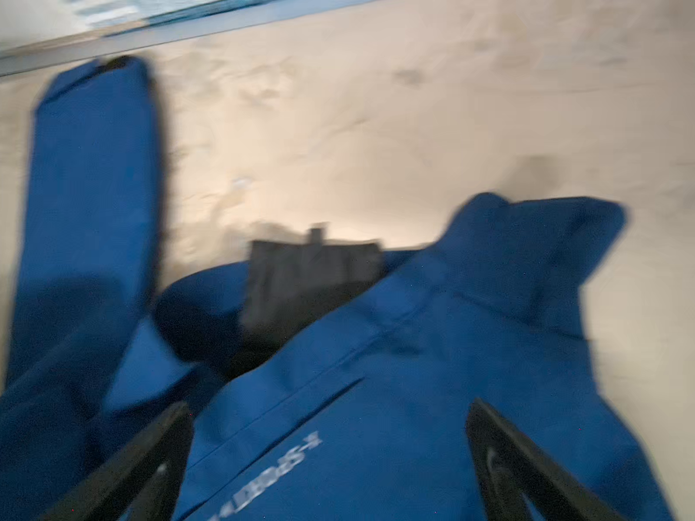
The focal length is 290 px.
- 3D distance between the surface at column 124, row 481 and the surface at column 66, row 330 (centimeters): 26.1
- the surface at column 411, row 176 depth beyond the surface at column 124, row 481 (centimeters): 16.8
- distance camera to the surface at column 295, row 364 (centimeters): 17.7
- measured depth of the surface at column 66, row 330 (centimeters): 23.5
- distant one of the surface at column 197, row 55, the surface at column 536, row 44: surface at column 197, row 55
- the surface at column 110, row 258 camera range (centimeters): 23.7
